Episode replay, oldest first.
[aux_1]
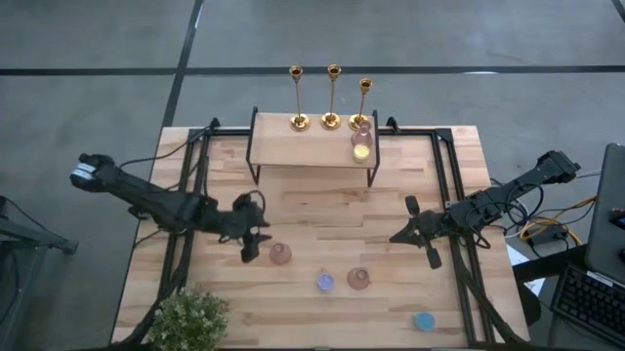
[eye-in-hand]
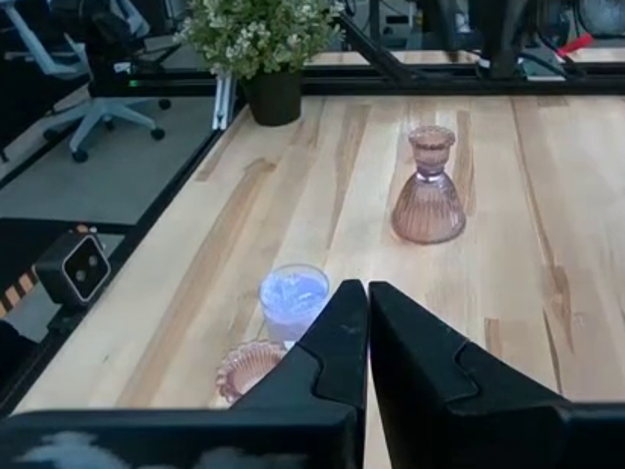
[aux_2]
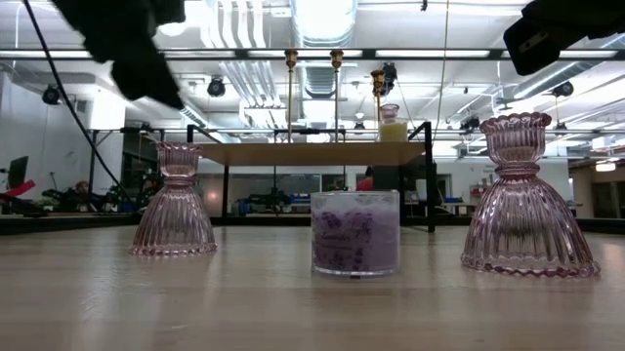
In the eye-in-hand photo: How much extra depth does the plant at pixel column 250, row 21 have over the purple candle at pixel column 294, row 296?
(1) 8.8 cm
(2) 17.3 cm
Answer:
(2)
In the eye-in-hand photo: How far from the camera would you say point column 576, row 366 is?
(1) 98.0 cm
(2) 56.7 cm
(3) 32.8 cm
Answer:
(3)
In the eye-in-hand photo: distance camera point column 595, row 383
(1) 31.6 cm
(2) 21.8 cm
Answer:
(1)
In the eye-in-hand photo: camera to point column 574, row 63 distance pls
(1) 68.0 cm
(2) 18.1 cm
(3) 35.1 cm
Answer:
(1)
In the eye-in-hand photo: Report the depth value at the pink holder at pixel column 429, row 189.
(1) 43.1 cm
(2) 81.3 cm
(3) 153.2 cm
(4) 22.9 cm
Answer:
(1)
